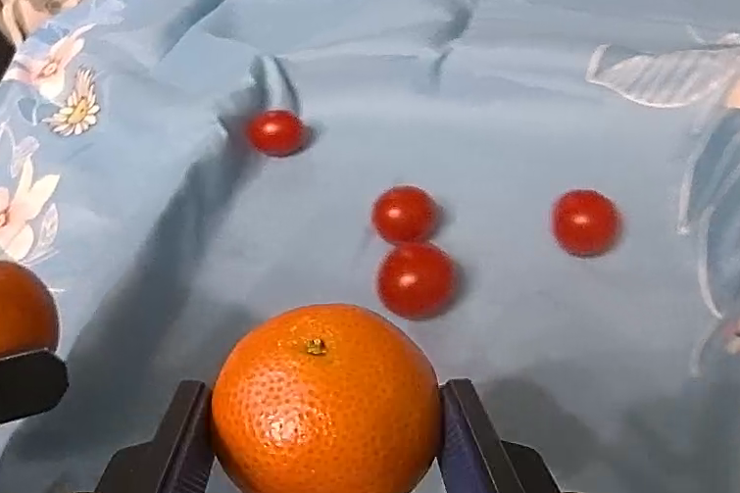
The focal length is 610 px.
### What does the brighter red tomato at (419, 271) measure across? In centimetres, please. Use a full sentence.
A gripper closing on the brighter red tomato at (419, 271) needs an opening of about 3.1 centimeters.

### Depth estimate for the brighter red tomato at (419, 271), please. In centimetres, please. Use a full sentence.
From the viewpoint of this photo, the brighter red tomato at (419, 271) is 23.4 centimeters away.

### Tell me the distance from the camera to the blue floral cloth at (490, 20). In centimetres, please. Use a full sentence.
The blue floral cloth at (490, 20) sits 37.0 centimeters from the camera.

